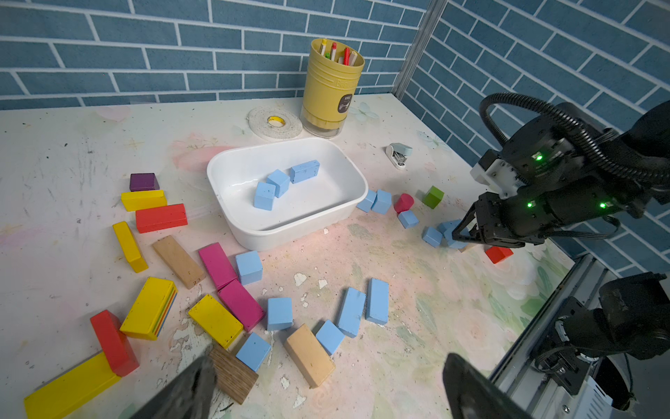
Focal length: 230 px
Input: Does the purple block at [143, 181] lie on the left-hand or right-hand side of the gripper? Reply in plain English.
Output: The purple block at [143, 181] is positioned to the gripper's left.
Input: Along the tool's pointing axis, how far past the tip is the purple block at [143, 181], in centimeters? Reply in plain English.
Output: The fingertips would come level with the purple block at [143, 181] after a forward move of 26.9cm.
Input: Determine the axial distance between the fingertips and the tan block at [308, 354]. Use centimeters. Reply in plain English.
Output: The forward offset of the tan block at [308, 354] from the gripper's fingertips along the approach axis is 11.6cm.
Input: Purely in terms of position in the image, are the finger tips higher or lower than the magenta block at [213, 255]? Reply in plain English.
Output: The finger tips are lower in the image.
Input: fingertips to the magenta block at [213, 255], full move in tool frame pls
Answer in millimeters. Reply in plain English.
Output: In gripper coordinates, the offset from the fingertips to the magenta block at [213, 255] is 156mm to the left, 92mm down and 206mm forward.
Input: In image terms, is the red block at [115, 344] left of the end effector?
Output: Yep
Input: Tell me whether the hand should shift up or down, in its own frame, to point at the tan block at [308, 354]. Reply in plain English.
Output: In the tool frame, the vertical direction toward the tan block at [308, 354] is down.
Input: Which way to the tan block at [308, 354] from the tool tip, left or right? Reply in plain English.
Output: The tan block at [308, 354] lies to the gripper's left.
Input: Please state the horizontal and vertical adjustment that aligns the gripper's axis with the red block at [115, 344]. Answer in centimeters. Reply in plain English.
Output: The alignment correction needed for the red block at [115, 344] in gripper coordinates is 20.9cm to the left and 11.4cm down.
